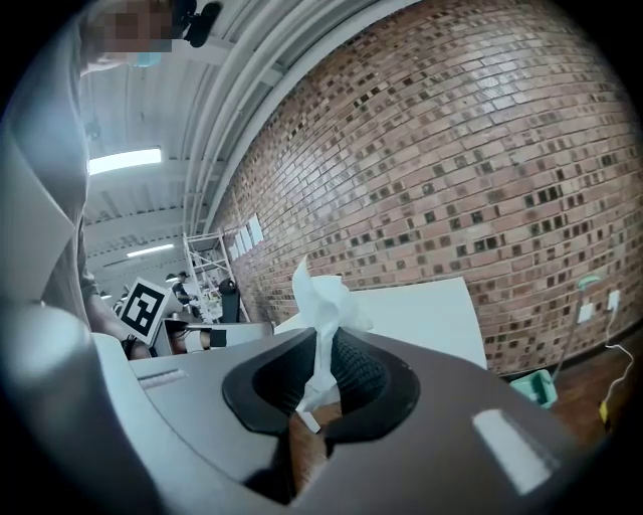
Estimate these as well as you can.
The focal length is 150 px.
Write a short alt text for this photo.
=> Wrist camera view of a gripper near a brick wall
How far back from the lens is point (207, 175)? Roughly is fine.
=> 1.7 m
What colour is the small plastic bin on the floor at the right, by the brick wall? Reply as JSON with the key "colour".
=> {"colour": "green"}
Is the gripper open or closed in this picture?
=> It looks closed, pinching a white tissue-like piece.
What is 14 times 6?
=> 84
